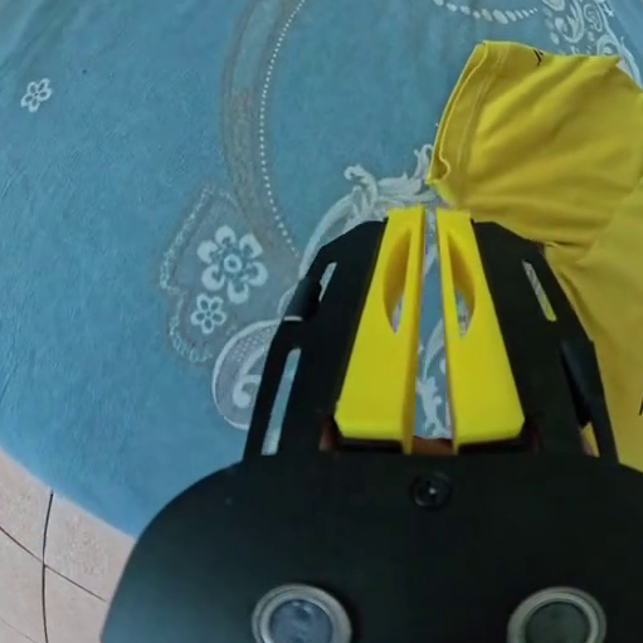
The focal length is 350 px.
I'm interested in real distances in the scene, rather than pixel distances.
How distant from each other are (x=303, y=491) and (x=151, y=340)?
230mm

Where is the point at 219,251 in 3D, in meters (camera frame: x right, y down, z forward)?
(-0.077, -0.048, 0.261)

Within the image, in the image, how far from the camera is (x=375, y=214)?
27.9 cm

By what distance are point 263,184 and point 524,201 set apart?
25.1 centimetres

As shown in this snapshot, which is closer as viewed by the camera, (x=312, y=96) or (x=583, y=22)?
(x=312, y=96)

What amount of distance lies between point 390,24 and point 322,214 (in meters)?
0.223

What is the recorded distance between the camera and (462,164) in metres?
0.289

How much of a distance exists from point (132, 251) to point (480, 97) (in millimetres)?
352

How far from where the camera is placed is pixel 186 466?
0.265m

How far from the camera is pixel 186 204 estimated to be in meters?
0.254

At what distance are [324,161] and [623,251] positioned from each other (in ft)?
1.312

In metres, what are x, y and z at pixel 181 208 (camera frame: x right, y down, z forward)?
(-0.108, -0.077, 0.254)

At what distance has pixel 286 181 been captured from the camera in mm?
267

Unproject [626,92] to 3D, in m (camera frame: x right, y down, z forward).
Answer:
(0.491, -0.359, 0.343)

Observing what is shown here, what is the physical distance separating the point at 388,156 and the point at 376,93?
0.064 meters

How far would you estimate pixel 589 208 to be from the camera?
320mm

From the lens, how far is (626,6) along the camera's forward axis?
34.5 cm

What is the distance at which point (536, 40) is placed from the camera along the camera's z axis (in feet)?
1.013

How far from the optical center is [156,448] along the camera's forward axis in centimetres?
26.0

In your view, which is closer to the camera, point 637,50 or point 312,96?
point 312,96
